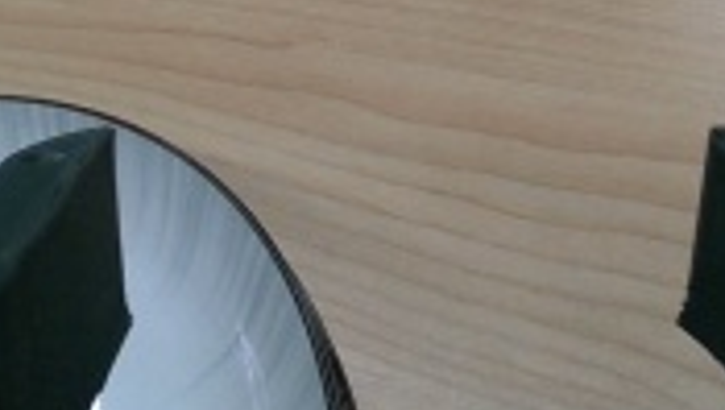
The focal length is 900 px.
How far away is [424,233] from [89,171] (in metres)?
0.123

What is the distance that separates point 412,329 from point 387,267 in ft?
0.054

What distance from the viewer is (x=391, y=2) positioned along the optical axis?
254 mm

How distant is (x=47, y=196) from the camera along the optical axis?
85 millimetres

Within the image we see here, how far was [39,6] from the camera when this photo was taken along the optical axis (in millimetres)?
276

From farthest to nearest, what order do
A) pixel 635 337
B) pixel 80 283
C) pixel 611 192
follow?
1. pixel 611 192
2. pixel 635 337
3. pixel 80 283

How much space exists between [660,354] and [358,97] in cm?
9.7

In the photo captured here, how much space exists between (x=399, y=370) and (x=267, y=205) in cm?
5.4

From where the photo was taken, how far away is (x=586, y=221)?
203 millimetres

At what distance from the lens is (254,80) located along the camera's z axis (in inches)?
9.59

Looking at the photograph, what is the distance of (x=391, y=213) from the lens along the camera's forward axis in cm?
21.2

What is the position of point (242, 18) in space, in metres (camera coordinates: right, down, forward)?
(-0.035, -0.054, 0.258)

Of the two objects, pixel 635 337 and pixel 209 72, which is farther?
pixel 209 72

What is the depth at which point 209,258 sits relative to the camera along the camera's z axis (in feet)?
0.537

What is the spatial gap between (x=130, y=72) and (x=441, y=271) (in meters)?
0.111

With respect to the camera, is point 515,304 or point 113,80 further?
point 113,80

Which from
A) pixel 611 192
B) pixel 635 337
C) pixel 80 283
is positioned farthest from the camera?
pixel 611 192

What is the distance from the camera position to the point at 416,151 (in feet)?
0.725

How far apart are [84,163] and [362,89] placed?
0.149 meters

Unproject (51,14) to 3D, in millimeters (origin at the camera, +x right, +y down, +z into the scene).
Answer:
(-97, -59, 273)

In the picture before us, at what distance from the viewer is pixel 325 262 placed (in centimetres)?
20.7

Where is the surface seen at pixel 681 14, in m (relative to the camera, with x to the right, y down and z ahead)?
(0.083, -0.050, 0.234)

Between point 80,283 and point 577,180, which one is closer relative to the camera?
point 80,283
